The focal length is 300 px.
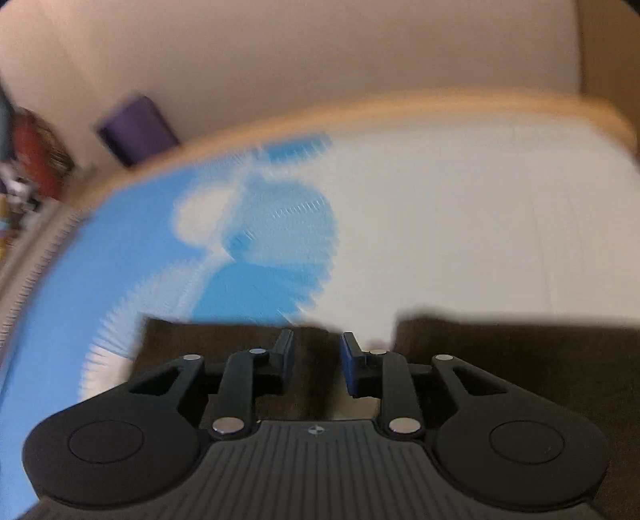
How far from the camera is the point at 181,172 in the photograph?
0.530 meters

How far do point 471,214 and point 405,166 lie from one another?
0.102 meters

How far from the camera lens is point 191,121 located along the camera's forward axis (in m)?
0.878

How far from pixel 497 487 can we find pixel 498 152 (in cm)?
33.3

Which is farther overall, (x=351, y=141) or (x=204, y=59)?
(x=204, y=59)

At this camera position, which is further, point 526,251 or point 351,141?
point 351,141

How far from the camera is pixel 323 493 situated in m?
0.038

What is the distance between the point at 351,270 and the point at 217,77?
31.28 inches

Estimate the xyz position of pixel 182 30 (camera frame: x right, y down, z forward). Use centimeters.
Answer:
(-39.1, -66.3, 60.4)

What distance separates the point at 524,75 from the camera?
0.491 meters

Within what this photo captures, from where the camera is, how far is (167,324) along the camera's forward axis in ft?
0.931

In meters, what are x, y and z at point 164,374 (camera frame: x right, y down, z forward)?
(-0.046, 0.034, 0.076)

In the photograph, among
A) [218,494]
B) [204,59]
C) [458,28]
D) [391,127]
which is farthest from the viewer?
[204,59]

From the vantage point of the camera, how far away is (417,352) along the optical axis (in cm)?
18.3

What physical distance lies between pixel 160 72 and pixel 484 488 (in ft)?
3.588

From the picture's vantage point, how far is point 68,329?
389 mm

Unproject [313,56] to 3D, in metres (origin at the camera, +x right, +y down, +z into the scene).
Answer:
(-0.017, -0.516, 0.635)

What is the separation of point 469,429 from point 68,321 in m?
0.622

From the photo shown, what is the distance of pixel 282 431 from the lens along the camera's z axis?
5.5 cm

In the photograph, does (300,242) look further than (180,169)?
No

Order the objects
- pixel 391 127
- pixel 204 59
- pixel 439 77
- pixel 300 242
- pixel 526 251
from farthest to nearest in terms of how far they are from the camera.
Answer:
1. pixel 204 59
2. pixel 439 77
3. pixel 391 127
4. pixel 300 242
5. pixel 526 251

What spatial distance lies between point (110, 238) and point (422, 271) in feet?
1.988

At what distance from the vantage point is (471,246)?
0.226 metres
